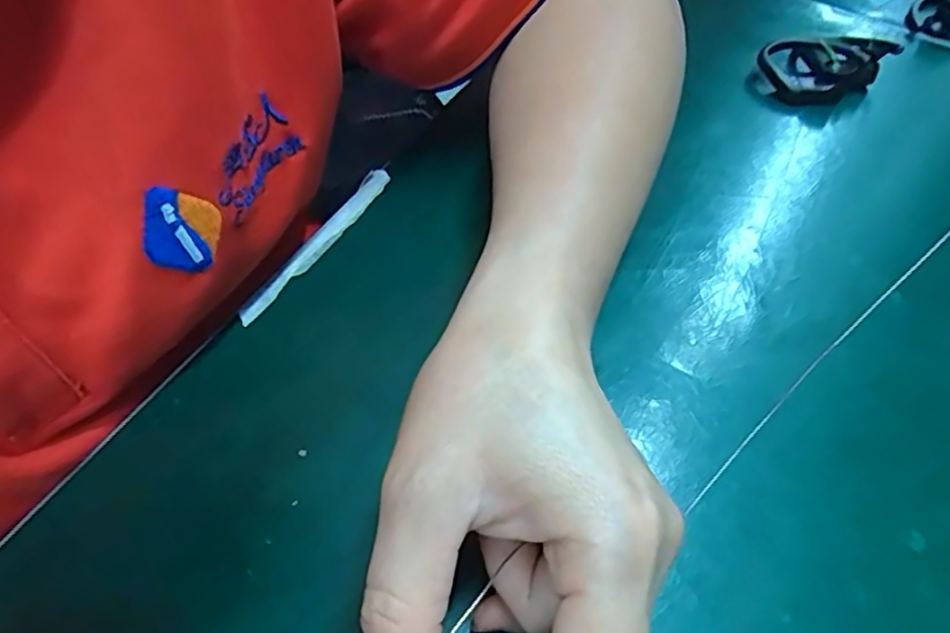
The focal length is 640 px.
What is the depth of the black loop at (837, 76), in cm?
34.7
